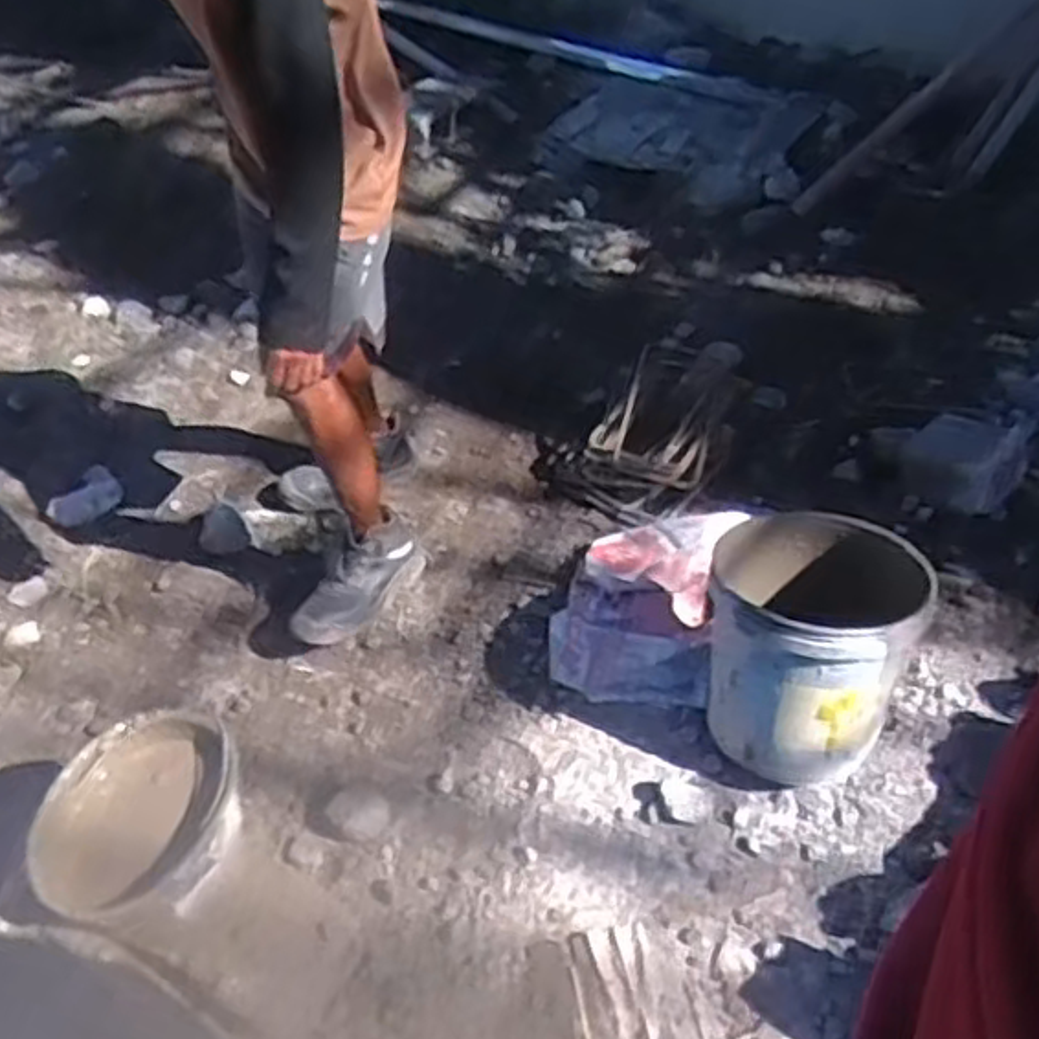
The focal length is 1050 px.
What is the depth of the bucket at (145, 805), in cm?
143.8
